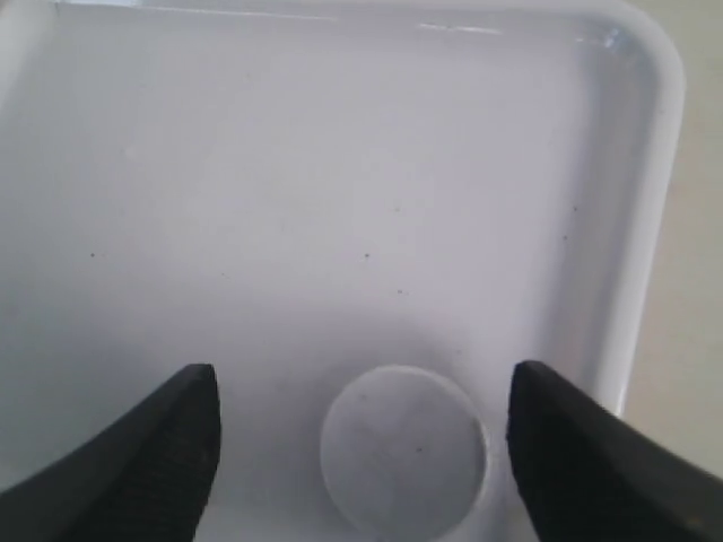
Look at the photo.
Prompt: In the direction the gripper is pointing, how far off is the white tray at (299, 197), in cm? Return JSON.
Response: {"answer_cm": 7.1}

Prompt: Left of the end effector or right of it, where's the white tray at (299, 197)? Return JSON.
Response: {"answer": "left"}

